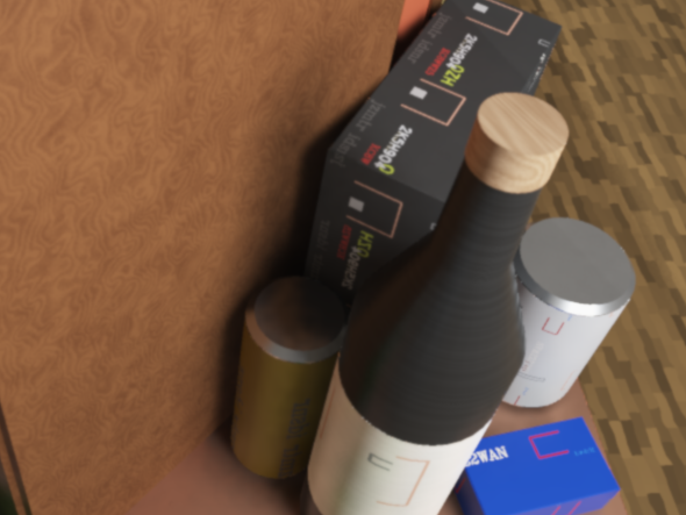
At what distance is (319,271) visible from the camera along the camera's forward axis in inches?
18.14

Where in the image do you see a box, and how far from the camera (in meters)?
(533, 478), 0.523 meters

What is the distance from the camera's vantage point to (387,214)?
41.1 cm

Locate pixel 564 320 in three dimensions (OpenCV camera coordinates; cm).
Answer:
(12.5, 3.6, 51.1)

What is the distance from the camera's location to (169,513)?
1.648 feet

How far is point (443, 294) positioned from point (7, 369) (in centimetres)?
16.2

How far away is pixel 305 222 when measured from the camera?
46.7 cm

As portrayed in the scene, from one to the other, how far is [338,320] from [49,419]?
14.8 centimetres

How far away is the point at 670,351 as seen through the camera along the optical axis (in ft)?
5.096

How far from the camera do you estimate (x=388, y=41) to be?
16.62 inches

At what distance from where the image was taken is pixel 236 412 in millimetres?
499

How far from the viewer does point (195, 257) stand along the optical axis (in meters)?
0.387

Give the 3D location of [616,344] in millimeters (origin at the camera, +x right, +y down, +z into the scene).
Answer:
(467, 149, 1545)

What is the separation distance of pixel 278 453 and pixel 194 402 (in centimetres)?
5.6

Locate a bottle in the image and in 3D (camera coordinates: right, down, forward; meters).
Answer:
(430, 350), at (0.034, 0.036, 0.349)

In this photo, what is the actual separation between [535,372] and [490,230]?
0.852 ft

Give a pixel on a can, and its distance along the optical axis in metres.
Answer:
[565, 304], 0.505 metres

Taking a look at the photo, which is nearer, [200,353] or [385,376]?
[385,376]
